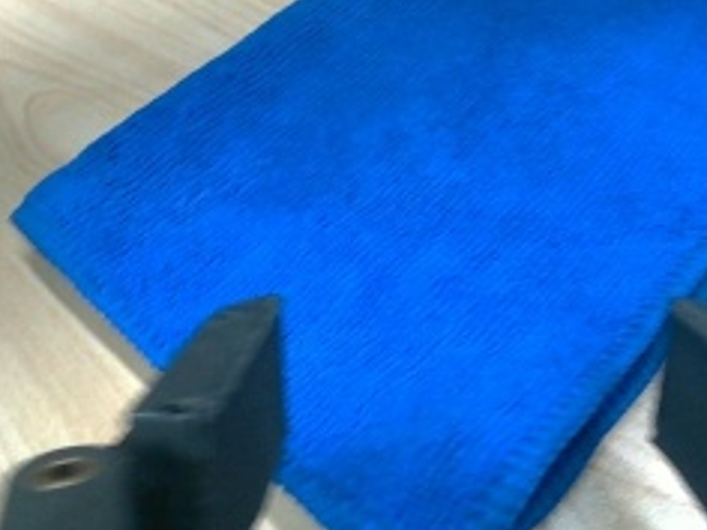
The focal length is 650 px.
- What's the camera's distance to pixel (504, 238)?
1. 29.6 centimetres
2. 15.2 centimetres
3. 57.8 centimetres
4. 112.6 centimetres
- 2
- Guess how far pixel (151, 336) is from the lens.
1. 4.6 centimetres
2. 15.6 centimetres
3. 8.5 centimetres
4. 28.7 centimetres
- 2
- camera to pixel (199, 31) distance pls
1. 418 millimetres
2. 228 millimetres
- 2
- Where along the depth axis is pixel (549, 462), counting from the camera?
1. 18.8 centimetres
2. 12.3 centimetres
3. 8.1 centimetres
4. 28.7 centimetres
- 2
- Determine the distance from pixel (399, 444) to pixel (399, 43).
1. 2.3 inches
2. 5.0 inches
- 2
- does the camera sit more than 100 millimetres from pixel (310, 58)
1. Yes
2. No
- 1
